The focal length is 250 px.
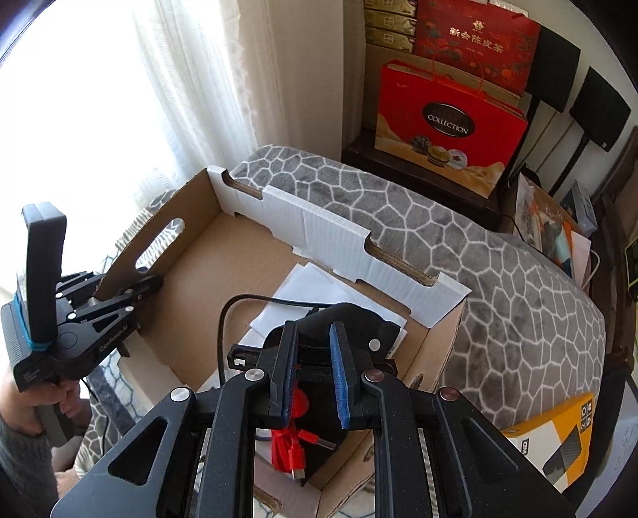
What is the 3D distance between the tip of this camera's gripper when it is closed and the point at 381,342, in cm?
5.8

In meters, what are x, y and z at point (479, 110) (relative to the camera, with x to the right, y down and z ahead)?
(0.330, -0.306, 0.331)

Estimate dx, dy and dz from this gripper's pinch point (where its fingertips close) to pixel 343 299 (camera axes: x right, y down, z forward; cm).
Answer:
(2.4, -0.9, 7.1)

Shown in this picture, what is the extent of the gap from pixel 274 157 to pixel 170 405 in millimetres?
310

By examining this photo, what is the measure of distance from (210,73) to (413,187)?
1.665 feet

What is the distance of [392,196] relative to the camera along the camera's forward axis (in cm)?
25.6

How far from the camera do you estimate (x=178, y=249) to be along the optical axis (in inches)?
9.15

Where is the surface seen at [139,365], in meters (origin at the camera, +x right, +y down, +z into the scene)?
(-0.129, 0.075, 0.138)

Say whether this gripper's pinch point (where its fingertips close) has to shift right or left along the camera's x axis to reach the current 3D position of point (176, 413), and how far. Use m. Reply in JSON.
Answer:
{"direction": "left", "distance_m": 0.041}

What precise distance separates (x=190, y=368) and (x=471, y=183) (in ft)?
2.128

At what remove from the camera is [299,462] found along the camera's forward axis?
0.115m

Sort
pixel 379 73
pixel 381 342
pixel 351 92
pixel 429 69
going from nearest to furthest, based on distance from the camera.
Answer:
1. pixel 381 342
2. pixel 429 69
3. pixel 379 73
4. pixel 351 92

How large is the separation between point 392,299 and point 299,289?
79 mm

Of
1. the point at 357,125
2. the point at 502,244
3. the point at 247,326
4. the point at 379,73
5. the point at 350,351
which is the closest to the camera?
the point at 350,351

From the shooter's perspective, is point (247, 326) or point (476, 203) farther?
point (476, 203)

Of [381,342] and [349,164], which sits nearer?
[381,342]

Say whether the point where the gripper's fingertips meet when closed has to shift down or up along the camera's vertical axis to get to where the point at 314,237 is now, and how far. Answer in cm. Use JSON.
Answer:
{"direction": "up", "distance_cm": 5.8}

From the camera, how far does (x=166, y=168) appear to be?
0.363 m

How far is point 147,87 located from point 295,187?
294 millimetres

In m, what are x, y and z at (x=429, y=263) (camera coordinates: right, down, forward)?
(0.111, -0.002, 0.215)

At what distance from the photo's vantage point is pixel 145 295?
19.4cm

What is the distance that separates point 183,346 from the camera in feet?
0.625

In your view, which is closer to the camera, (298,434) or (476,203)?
(298,434)

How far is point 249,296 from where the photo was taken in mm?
203

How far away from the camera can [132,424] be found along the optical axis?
151mm

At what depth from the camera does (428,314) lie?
0.551 feet

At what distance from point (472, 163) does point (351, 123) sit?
1.088 ft
